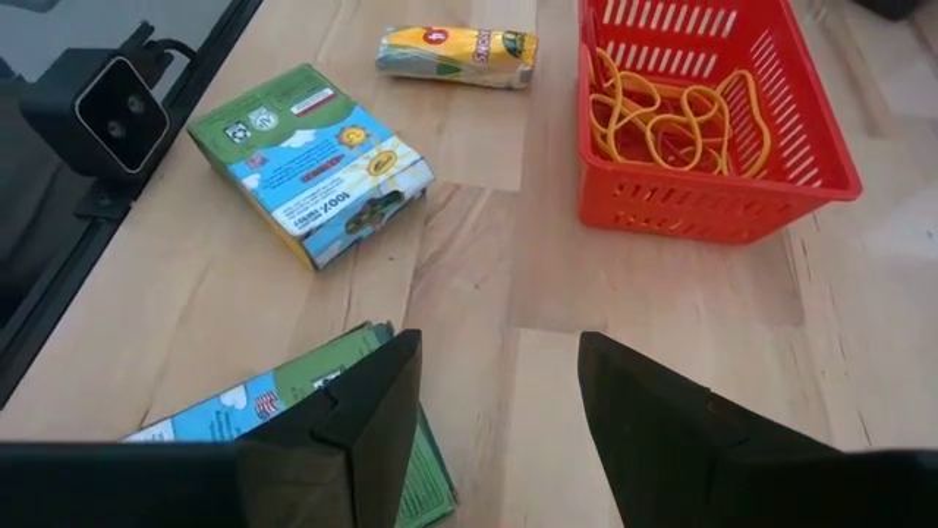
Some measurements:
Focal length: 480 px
If the gripper drifted off the green-blue packet at (227, 415) and ended up over the small yellow packet at (458, 53), which way did it drift, right or left?
right
If the green-blue packet at (227, 415) started tipping sideways toward the small yellow packet at (458, 53), which side of the green-blue packet at (227, 415), left or right as the camera sees it, would need a brace?
right
